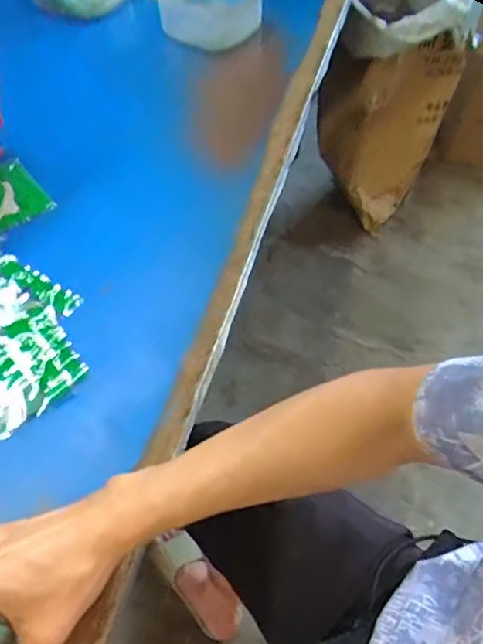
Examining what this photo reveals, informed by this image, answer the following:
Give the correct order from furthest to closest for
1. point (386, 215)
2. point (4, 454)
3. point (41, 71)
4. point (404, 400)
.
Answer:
point (386, 215)
point (41, 71)
point (4, 454)
point (404, 400)

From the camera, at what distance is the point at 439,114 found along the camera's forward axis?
209.4cm

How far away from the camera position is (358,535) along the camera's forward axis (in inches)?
23.42

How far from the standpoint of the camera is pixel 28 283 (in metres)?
0.573

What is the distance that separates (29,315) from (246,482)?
294mm

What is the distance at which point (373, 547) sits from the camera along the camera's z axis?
0.593 metres

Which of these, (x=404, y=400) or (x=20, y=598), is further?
(x=404, y=400)

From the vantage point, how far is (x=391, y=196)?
6.387 ft

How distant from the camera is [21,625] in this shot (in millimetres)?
335

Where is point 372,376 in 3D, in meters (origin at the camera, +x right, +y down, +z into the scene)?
(0.103, 0.043, 0.410)

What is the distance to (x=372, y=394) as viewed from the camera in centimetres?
39.9

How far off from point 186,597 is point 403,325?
1.012m

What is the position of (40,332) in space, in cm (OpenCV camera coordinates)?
(-20.1, 1.1, 52.6)

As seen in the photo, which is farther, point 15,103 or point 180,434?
point 15,103

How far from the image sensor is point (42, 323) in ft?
1.748

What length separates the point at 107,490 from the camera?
1.272 feet

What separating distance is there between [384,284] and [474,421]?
135.4 cm

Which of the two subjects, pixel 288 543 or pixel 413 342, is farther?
pixel 413 342

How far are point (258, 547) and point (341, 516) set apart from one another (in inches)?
5.12

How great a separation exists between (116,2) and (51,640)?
3.629ft

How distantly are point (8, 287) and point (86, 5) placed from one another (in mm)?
707

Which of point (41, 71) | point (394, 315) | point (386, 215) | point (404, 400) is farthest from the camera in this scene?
point (386, 215)

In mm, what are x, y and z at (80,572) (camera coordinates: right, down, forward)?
(-106, 165, 347)
